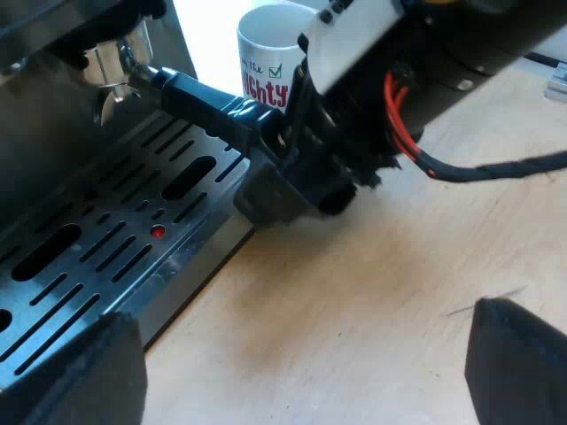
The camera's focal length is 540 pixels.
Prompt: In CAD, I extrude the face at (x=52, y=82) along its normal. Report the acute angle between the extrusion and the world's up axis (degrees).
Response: 90 deg

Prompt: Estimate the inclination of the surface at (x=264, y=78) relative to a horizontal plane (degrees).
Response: 86 deg

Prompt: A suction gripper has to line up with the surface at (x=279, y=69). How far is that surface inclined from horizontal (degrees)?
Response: 88 deg

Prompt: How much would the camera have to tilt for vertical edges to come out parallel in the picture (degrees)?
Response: 48 deg

